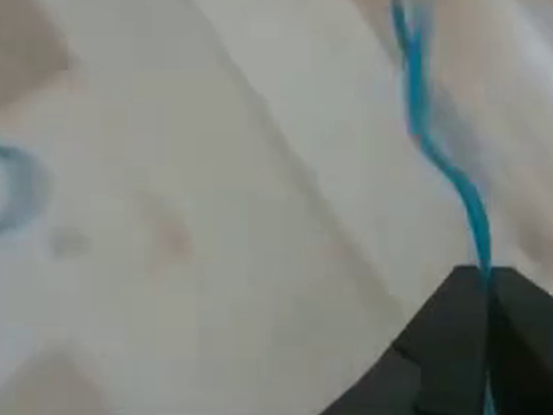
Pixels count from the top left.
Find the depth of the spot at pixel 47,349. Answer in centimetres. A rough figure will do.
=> 23
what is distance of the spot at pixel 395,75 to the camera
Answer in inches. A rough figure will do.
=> 8
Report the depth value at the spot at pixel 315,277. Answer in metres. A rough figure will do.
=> 0.21
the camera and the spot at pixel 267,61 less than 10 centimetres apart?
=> no
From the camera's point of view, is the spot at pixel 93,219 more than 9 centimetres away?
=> yes
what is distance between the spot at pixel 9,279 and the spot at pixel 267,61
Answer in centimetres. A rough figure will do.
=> 11
